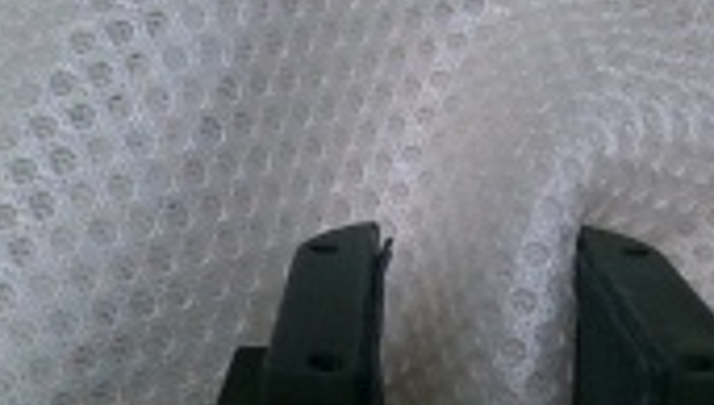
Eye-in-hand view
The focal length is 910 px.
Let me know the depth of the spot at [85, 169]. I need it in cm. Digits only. 10
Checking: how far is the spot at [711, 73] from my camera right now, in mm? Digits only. 99
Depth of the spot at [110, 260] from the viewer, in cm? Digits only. 10
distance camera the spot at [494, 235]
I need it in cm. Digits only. 10
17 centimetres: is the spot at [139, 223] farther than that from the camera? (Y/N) N
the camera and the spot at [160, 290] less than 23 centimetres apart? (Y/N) Y
